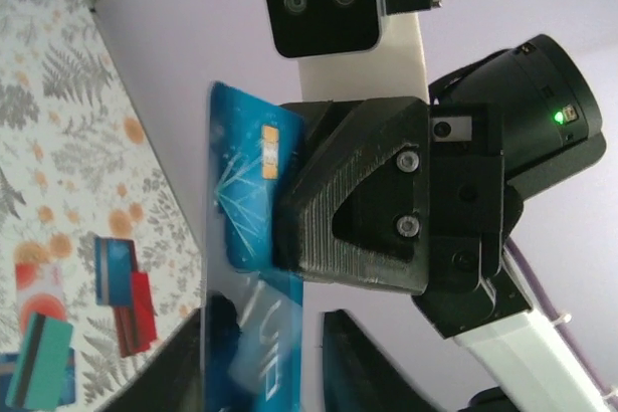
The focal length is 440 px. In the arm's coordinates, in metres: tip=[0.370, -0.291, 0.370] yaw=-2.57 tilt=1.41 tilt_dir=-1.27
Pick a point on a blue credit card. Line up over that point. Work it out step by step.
Blue credit card: at (251, 365)
Spot straight below the gripper: (272, 330)
Gap right in the image ≈ -0.006 m
Gap up in the image ≈ -0.009 m
Image right, in the arm's axes = (cos(yaw), sin(yaw)) = (cos(-2.57), sin(-2.57)) = (-0.841, -0.541)
Image up, in the arm's axes = (-sin(yaw), cos(yaw)) = (0.541, -0.841)
Move = gap right · image right + gap up · image up = -0.006 · (-0.841, -0.541) + (-0.009) · (0.541, -0.841) = (0.000, 0.011) m
New position = tip + move = (0.370, -0.291) + (0.000, 0.011) = (0.370, -0.280) m
Distance to move = √(0.000² + 0.011²) = 0.011 m
Lined up already (within 0.02 m)? 0.011 < 0.02, so yes
